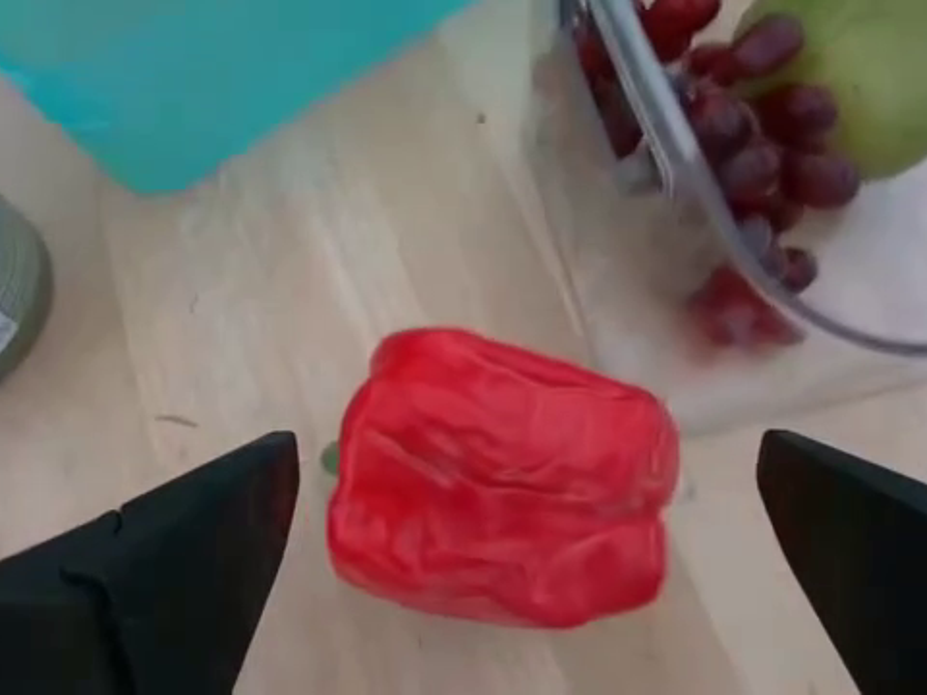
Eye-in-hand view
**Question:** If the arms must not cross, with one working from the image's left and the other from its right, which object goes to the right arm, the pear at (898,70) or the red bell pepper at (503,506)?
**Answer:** the pear

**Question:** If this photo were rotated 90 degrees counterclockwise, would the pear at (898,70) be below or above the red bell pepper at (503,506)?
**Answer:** above

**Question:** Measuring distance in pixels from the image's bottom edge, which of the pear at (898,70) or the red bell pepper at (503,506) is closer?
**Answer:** the red bell pepper

